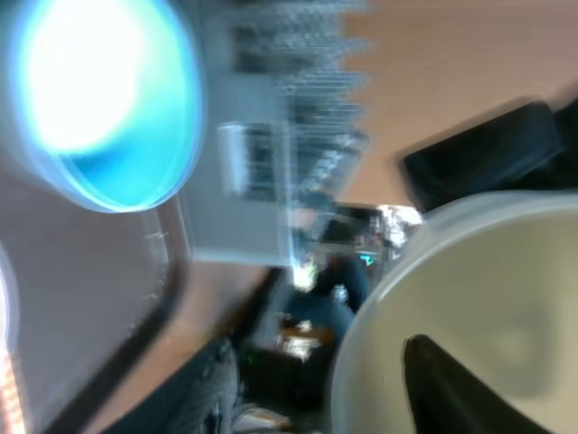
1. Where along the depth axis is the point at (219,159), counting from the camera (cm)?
It's 30.9cm away.
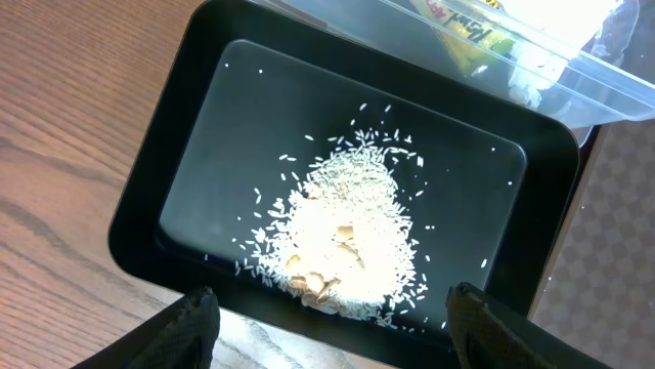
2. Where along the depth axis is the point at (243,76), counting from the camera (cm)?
It's 24.5cm away.
